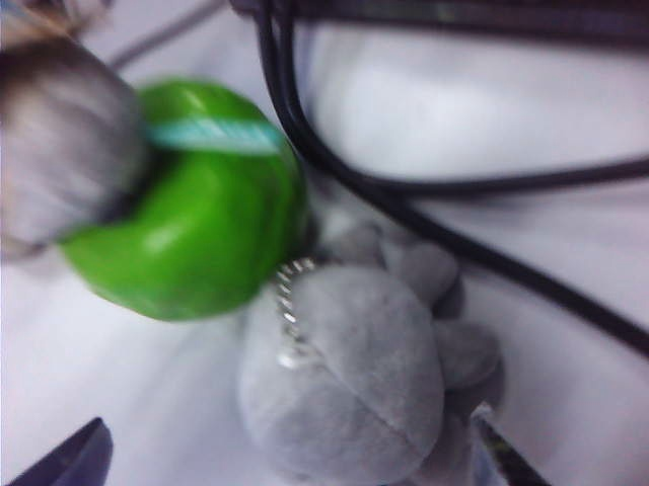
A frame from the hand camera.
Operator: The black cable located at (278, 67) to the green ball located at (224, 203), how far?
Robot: Approx. 8.5 cm.
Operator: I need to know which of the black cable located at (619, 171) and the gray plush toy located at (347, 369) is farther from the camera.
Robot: The black cable.
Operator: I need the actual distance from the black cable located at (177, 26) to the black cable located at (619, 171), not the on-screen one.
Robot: Approx. 21.9 cm.
